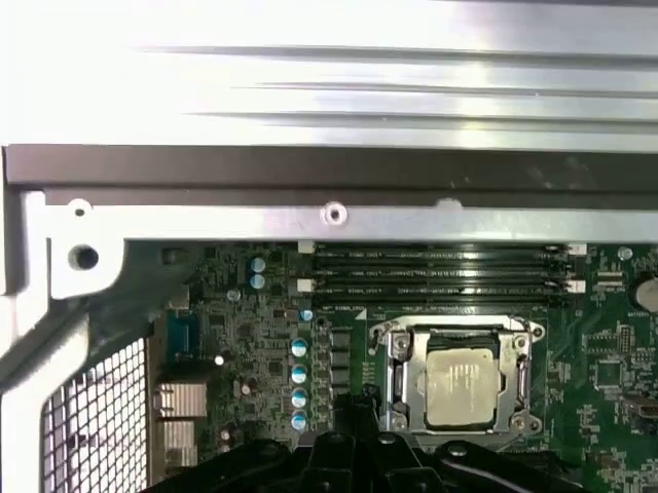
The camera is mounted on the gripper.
Is the cpu near (463, 385) nearer than 380 mm to the camera or not? (yes/no) Answer: yes
the spot at pixel (403, 140) or the spot at pixel (402, 456) nearer to camera Answer: That's the spot at pixel (402, 456).
How far apart, point to point, are the cpu near (463, 385) and the spot at pixel (214, 473)? A rough figure will do. Answer: Roughly 172 mm.
Where along the depth axis is the spot at pixel (214, 473), counting from the camera? A rough figure will do. Answer: It's about 94 mm away.
